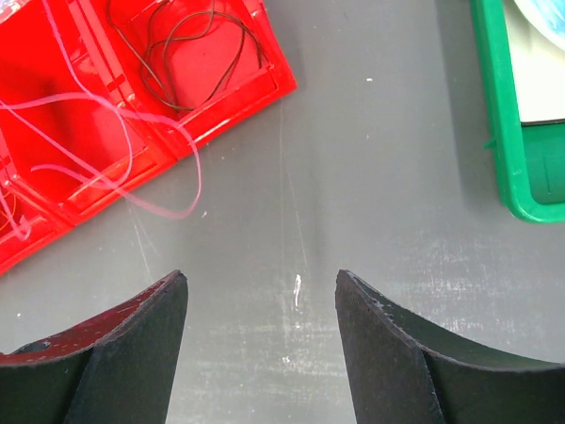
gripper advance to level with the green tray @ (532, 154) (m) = 0.140
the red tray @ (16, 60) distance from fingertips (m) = 0.362
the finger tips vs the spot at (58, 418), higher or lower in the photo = higher
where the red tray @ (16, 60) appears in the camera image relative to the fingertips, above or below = above
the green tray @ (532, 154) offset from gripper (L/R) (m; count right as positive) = 0.204
